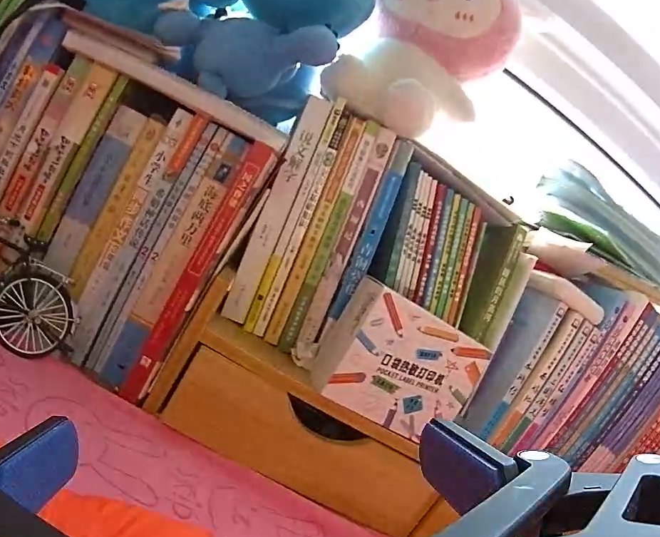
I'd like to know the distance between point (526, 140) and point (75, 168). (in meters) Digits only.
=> 0.506
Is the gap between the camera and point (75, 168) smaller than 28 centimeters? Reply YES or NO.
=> NO
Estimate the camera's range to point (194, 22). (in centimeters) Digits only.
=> 39.4
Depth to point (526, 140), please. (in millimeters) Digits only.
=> 616
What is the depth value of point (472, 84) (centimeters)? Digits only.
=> 50.2
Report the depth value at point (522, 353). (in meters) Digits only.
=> 0.454
